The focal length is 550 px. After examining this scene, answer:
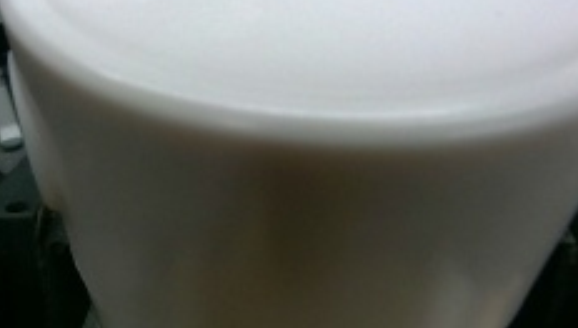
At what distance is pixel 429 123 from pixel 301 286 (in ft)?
0.074

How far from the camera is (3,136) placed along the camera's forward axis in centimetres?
169.0

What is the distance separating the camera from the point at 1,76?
1899mm

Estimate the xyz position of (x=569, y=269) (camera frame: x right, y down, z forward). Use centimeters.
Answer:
(4.0, 1.5, 8.2)

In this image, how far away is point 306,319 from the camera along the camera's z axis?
0.064 meters

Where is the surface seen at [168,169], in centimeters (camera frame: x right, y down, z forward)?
(-1.2, 0.0, 5.4)

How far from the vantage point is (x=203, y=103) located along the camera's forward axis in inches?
1.98

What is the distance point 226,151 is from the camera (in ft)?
0.167

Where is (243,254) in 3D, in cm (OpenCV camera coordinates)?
(-0.5, 1.0, 5.8)

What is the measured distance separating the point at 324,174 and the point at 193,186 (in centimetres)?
1.3

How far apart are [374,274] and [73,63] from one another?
3.9 cm

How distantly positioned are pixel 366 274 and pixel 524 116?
22 mm

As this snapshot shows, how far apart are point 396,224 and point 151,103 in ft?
0.089

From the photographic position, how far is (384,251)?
5.8cm

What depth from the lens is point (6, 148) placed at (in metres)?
1.694

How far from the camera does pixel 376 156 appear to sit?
51 mm

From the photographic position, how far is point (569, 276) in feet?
0.270
